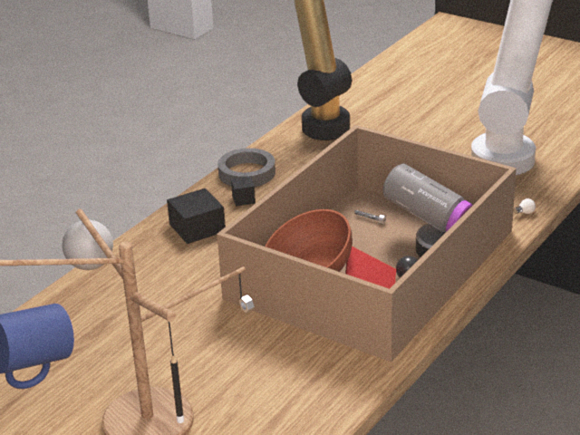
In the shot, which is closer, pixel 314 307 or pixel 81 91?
pixel 314 307

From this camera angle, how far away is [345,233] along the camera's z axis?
6.231 ft

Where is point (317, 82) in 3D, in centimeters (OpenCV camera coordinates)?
(5.1, -24.7, 227.7)

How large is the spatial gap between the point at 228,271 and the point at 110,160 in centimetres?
182.1

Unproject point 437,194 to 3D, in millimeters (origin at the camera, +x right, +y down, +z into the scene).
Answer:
(232, -36, 1949)

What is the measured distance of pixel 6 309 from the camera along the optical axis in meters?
3.018

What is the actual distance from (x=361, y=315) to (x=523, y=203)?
46.0cm

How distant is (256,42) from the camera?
4.305 metres

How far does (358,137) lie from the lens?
6.982ft

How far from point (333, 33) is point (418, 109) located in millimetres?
1965

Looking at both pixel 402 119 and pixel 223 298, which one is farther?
pixel 402 119

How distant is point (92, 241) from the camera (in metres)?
1.604

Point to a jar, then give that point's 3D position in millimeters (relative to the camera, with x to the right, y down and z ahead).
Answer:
[424, 198], at (212, -31, 1952)

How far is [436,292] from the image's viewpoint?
184.1 centimetres

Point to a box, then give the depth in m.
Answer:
(196,215), 2.033 m

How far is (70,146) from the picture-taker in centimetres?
371.3

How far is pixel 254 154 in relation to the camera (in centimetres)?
226.3

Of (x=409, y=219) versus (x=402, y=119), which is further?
(x=402, y=119)

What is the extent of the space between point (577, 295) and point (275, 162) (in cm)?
104.2
